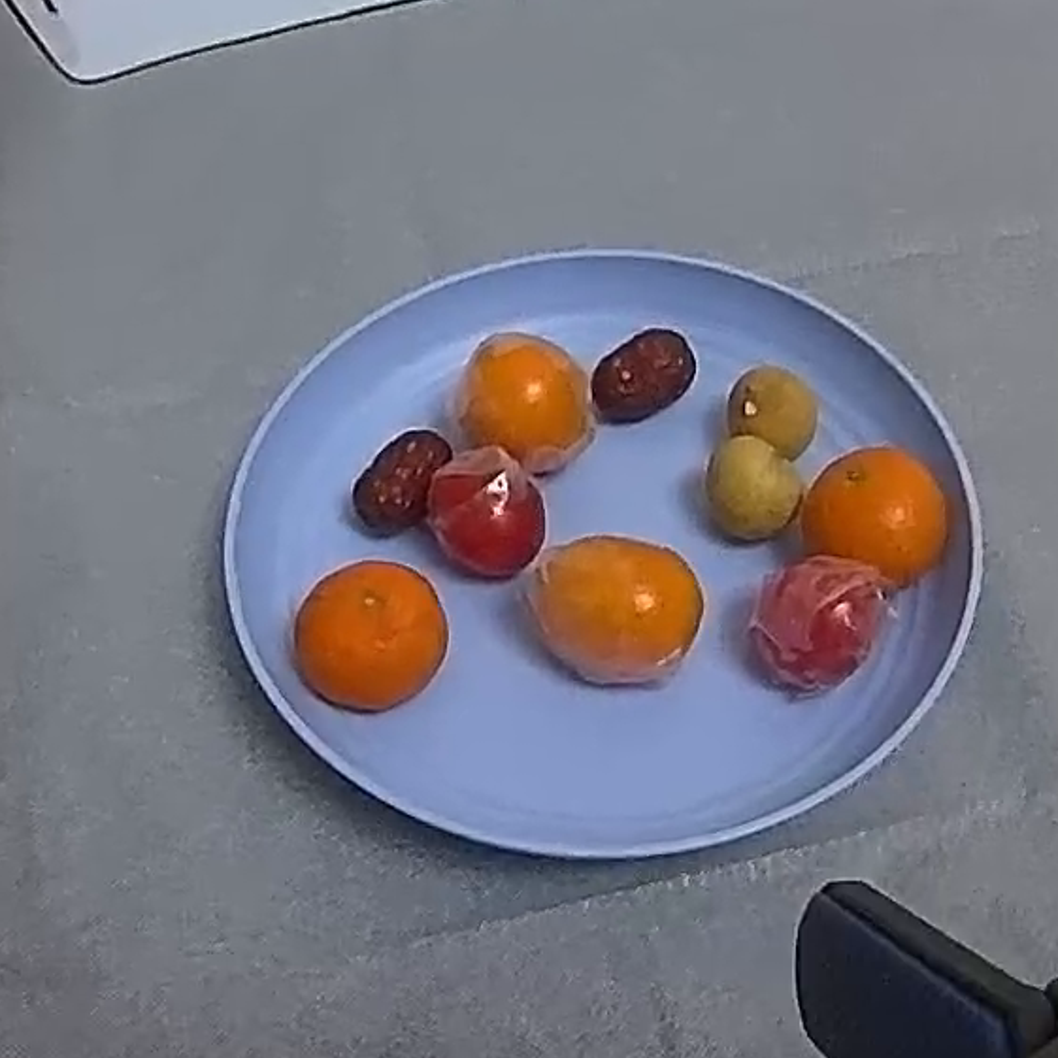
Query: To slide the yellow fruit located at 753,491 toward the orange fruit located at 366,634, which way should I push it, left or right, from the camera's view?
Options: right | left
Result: left
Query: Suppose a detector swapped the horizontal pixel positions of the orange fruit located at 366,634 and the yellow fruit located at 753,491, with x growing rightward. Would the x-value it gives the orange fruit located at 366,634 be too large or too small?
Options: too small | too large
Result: too large
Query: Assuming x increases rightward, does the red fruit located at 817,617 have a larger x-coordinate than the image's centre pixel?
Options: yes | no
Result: yes
